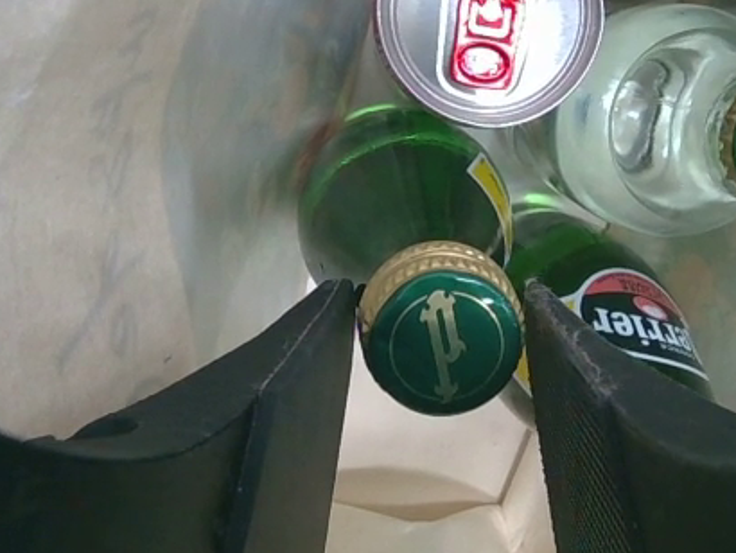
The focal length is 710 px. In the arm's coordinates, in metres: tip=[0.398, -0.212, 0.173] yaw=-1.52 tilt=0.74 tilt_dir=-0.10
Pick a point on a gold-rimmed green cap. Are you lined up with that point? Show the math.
Gold-rimmed green cap: pixel (440, 349)
Spot straight below the gripper: (433, 299)
Offset right in the picture: about -0.004 m
Offset up in the picture: about 0.001 m
Picture right, in the arm's axes = (cos(yaw), sin(yaw)) = (cos(-1.52), sin(-1.52)) = (0.051, -0.999)
Picture up, in the arm's axes = (-sin(yaw), cos(yaw)) = (0.999, 0.051)
Move = offset right * picture right + offset up * picture up = -0.004 * (0.051, -0.999) + 0.001 * (0.999, 0.051) = (0.001, 0.004) m
New position = tip + move = (0.398, -0.212) + (0.001, 0.004) = (0.399, -0.208) m
Length of the move = sqrt(0.001^2 + 0.004^2) = 0.004 m
Lined up (within 0.02 m)? 0.004 < 0.02, so yes
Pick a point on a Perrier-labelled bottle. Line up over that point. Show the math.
Perrier-labelled bottle: pixel (643, 325)
Spot straight below the gripper: (433, 299)
Offset right in the picture: about 0.057 m
Offset up in the picture: about -0.016 m
Picture right, in the arm's axes = (cos(yaw), sin(yaw)) = (cos(-1.52), sin(-1.52)) = (0.051, -0.999)
Picture up, in the arm's axes = (-sin(yaw), cos(yaw)) = (0.999, 0.051)
Move = offset right * picture right + offset up * picture up = 0.057 * (0.051, -0.999) + (-0.016) * (0.999, 0.051) = (-0.013, -0.058) m
New position = tip + move = (0.398, -0.212) + (-0.013, -0.058) = (0.385, -0.270) m
Length of the move = sqrt((-0.013)^2 + (-0.058)^2) = 0.059 m
Lined up before moving (within 0.02 m)? 0.059 >= 0.02, so no
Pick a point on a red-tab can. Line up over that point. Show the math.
Red-tab can: pixel (490, 8)
Spot straight below the gripper: (433, 299)
Offset right in the picture: about 0.013 m
Offset up in the picture: about 0.061 m
Picture right, in the arm's axes = (cos(yaw), sin(yaw)) = (cos(-1.52), sin(-1.52)) = (0.051, -0.999)
Picture up, in the arm's axes = (-sin(yaw), cos(yaw)) = (0.999, 0.051)
Move = offset right * picture right + offset up * picture up = 0.013 * (0.051, -0.999) + 0.061 * (0.999, 0.051) = (0.062, -0.010) m
New position = tip + move = (0.398, -0.212) + (0.062, -0.010) = (0.460, -0.222) m
Length of the move = sqrt(0.062^2 + (-0.010)^2) = 0.063 m
Lined up before moving (within 0.02 m)? 0.063 >= 0.02, so no
